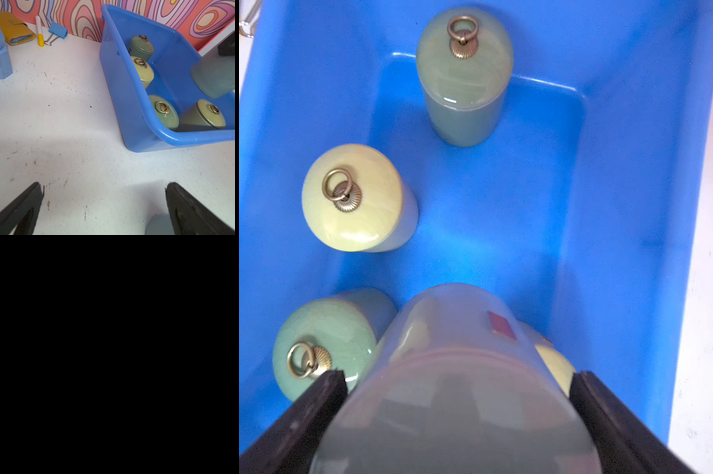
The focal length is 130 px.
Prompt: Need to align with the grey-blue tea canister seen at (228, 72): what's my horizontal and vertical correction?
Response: right: 0.210 metres, up: 0.048 metres

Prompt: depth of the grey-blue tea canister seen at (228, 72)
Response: 0.222 metres

